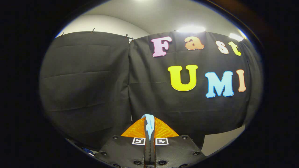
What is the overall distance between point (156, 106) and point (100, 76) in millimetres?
712

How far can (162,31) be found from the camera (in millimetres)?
1939

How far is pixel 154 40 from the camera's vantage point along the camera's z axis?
0.860 m

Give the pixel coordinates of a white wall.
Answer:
(107, 24)

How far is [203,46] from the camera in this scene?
625mm

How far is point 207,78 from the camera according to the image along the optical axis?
64.6 cm

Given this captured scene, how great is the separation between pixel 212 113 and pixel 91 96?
4.154 ft

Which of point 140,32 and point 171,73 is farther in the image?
point 140,32

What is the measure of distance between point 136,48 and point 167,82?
685 mm

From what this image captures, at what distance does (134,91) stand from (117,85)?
20.6cm

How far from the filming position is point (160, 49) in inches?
33.18

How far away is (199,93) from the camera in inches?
27.38

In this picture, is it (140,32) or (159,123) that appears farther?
(140,32)

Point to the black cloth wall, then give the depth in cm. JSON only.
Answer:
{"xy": [88, 88], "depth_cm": 52.0}

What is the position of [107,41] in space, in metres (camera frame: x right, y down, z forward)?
(-0.539, -0.654, 0.654)

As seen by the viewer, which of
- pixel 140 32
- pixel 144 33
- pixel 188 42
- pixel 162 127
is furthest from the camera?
pixel 144 33

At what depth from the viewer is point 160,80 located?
2.754ft

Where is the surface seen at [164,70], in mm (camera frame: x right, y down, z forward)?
(147, -212, 840)

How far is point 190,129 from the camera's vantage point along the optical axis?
0.696 m
